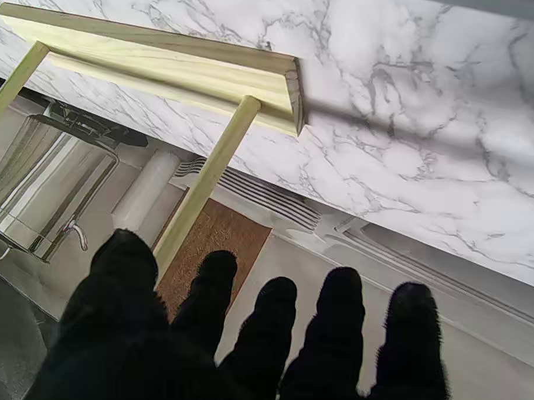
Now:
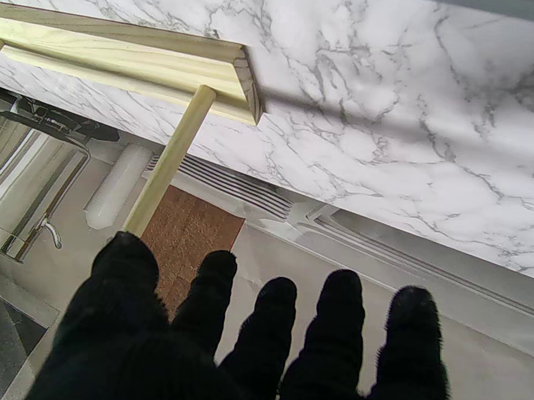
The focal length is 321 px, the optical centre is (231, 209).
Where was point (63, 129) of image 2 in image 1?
[93, 133]
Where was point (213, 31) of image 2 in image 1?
[266, 43]
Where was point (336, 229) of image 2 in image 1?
[365, 243]
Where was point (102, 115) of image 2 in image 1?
[134, 121]
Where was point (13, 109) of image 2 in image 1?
[46, 112]
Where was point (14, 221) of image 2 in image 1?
[42, 221]
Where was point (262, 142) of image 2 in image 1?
[298, 153]
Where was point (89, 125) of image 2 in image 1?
[118, 130]
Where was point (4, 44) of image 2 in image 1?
[49, 51]
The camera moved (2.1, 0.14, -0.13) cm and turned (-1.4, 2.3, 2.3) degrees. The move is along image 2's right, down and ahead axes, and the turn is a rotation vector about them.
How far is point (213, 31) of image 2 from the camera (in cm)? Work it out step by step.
Same point in image 1: (266, 43)
Lens distortion: small
With the camera's turn undone = (266, 43) rotated by (1.4, -2.3, -2.3) degrees = (246, 32)
Parallax in x = 246 - 213 = 33 px
Pixels from centre = 246 - 231 = 15 px
Depth = (focal length · move right - pixels from centre · move ahead) / parallax = (321 · 2.1 - 15 · (-0.13)) / 33 = (674.1 - (-1.95)) / 33 = 676.05 / 33 = 20.5 cm
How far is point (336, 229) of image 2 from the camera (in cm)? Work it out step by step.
Same point in image 1: (365, 243)
Lens distortion: small
With the camera's turn undone = (365, 243) rotated by (1.4, -2.3, -2.3) degrees = (351, 230)
Parallax in x = 351 - 336 = 15 px
Pixels from centre = 351 - 231 = 120 px
Depth = (focal length · move right - pixels from centre · move ahead) / parallax = (321 · 2.1 - 120 · (-0.13)) / 15 = (674.1 - (-15.6)) / 15 = 689.7 / 15 = 46.0 cm
